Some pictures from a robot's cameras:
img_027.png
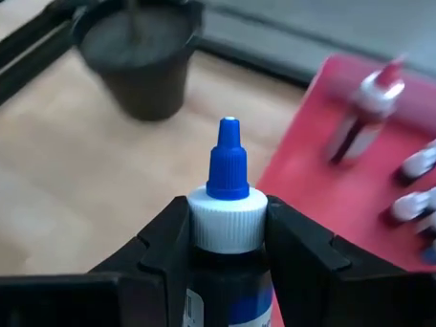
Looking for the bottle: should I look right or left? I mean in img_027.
right
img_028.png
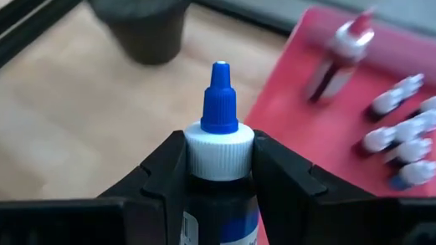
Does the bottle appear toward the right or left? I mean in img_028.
right
